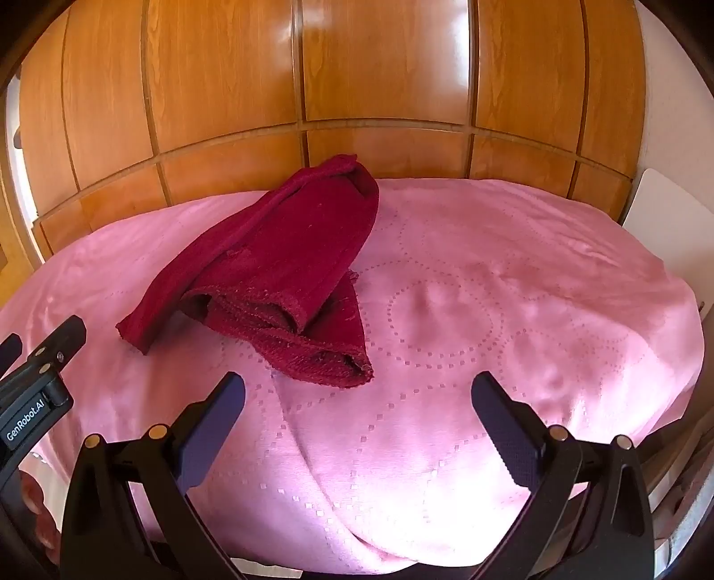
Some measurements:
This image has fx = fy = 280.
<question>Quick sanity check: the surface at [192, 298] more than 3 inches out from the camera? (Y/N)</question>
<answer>Y</answer>
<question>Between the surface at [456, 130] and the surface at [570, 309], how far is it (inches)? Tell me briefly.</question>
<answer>Best guess: 16 inches.</answer>
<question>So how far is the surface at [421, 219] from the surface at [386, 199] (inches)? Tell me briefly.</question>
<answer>Estimated: 3 inches.</answer>
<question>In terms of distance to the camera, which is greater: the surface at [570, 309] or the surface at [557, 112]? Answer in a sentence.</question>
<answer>I'd go with the surface at [557, 112].</answer>
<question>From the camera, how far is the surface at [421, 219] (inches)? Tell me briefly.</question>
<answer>About 13 inches from the camera.</answer>
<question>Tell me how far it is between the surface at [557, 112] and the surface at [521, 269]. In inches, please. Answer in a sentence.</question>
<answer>It comes to 19 inches.</answer>
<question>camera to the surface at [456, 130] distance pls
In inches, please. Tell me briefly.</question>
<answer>17 inches or so.</answer>
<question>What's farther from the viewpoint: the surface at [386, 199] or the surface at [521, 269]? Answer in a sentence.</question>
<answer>The farther one is the surface at [386, 199].</answer>
